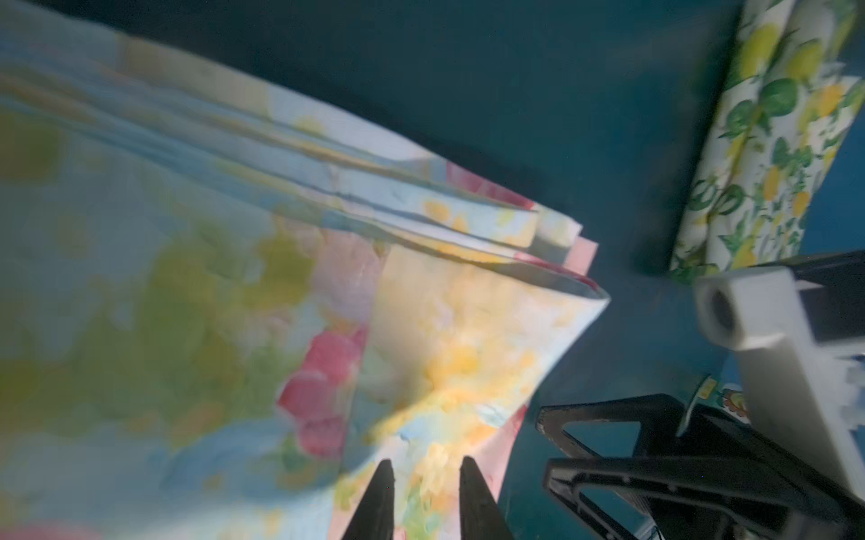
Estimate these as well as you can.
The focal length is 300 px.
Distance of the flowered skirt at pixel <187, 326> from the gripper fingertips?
Around 7.4 centimetres
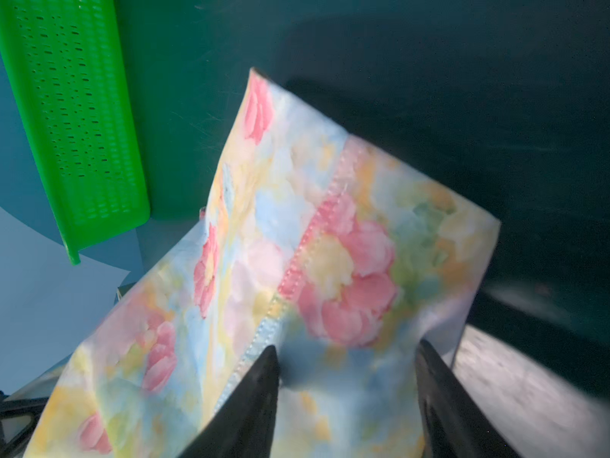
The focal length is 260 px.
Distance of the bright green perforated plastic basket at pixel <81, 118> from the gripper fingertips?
Around 38.7 centimetres
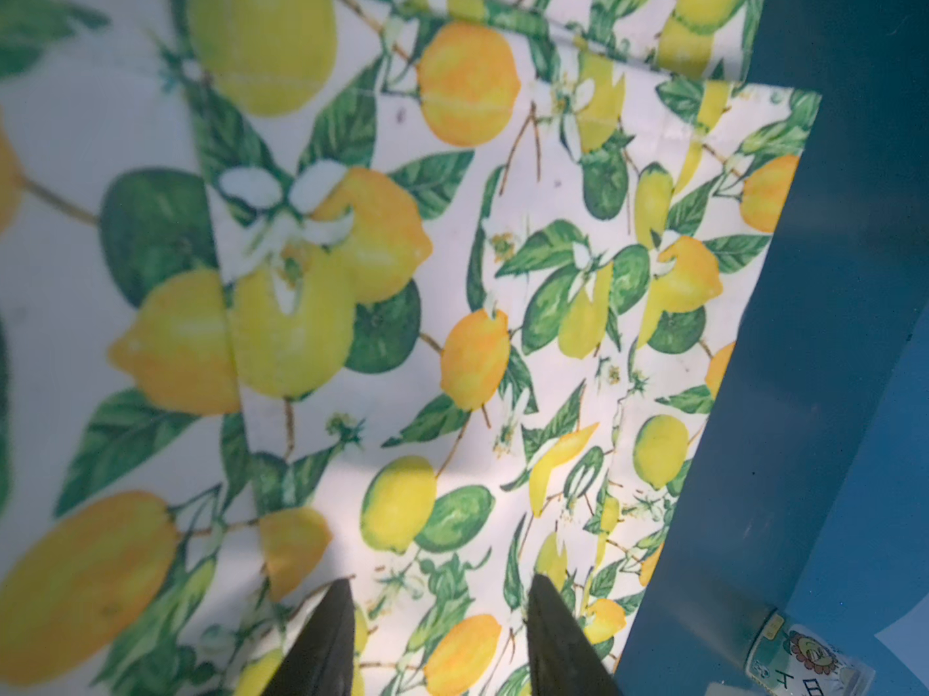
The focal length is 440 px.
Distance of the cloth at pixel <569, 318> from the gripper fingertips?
Around 6.8 centimetres
